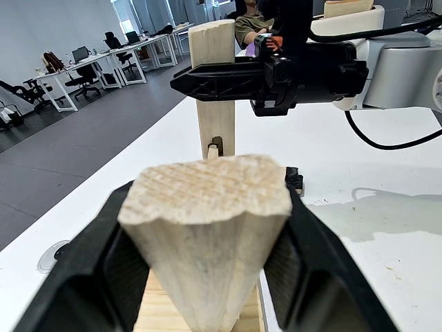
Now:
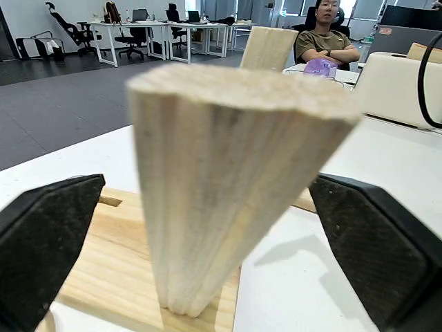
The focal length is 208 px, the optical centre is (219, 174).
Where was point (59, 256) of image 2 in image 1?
on the gripper
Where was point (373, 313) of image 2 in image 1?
on the gripper
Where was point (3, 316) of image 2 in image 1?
on the gripper
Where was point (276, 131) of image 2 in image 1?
moved
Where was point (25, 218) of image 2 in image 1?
on the gripper
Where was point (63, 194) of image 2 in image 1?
on the gripper
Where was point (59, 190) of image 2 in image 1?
on the gripper
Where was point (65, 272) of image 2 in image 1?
on the gripper
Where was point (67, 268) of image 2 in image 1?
on the gripper
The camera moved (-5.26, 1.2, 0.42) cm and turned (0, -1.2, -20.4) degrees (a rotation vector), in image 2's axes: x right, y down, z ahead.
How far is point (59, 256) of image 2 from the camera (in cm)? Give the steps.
Match in image 1: it moves with the camera, so can't triangulate
Depth by eye ≈ 7.1 cm
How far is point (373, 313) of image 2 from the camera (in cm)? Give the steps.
Match in image 1: it moves with the camera, so can't triangulate
Depth by eye ≈ 6.2 cm
